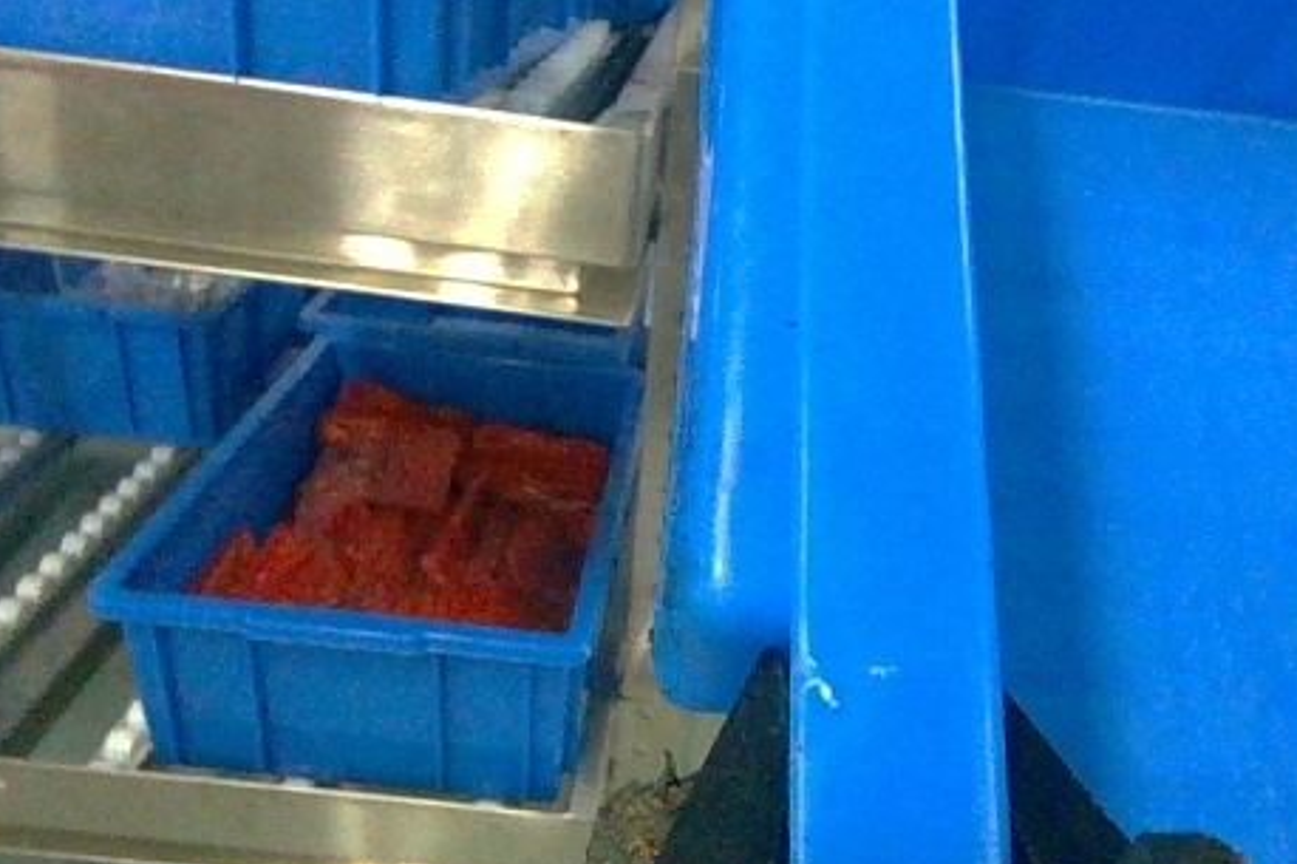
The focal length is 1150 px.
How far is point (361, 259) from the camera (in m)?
0.562
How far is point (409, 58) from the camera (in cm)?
50.2
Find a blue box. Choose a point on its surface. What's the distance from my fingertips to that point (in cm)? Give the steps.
Where the fingertips would meet: pixel (869, 686), depth ≈ 10.0 cm
Blue box: pixel (250, 686), depth ≈ 79.7 cm
Forward = object depth - fingertip depth = 79.7 - 10.0 = 69.7 cm
Right of the fingertips ≈ -37.2 cm
Down from the fingertips ≈ 15.9 cm
Straight-line distance = sqrt(forward^2 + right^2 + down^2) = sqrt(69.7^2 + (-37.2)^2 + 15.9^2) = 80.6 cm
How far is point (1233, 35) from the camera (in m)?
0.291
